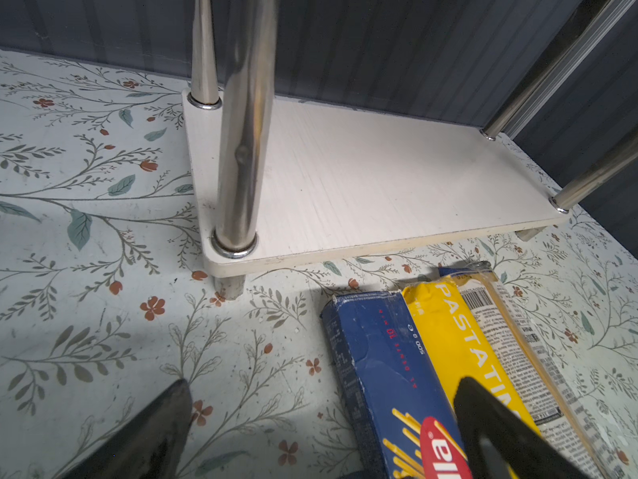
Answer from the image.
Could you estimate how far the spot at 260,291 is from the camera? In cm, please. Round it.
24 cm
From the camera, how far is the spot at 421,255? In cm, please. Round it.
33 cm
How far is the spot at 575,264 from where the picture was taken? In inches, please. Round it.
17 in
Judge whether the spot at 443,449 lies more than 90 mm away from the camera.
Yes
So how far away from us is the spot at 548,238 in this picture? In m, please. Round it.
0.46 m
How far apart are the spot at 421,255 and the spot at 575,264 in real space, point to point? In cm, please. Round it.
32 cm
